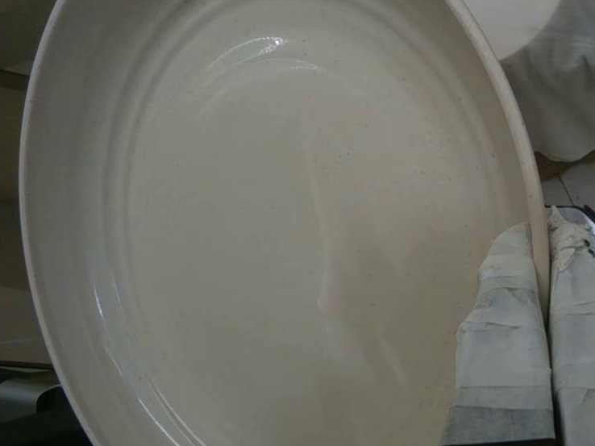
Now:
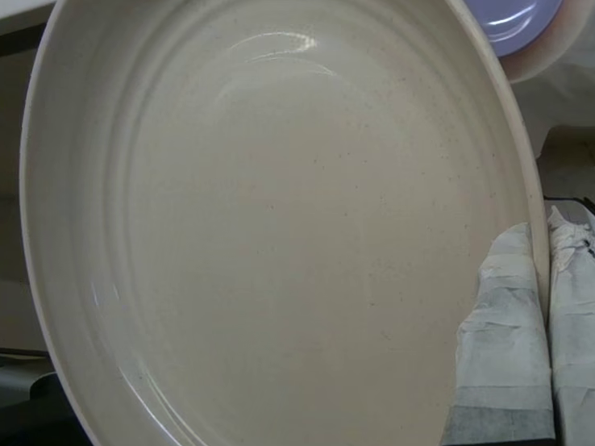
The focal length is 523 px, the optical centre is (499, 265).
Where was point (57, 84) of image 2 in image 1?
moved
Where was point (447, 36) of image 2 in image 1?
moved
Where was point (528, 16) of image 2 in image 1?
hidden
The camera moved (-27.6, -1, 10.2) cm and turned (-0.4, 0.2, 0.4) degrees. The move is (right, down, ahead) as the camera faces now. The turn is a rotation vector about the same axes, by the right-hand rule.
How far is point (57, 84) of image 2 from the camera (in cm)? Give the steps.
In image 1: it moved, so can't triangulate
Estimated depth ≈ 16.6 cm
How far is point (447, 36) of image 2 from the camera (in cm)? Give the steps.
In image 1: it moved, so can't triangulate
Estimated depth ≈ 13.8 cm
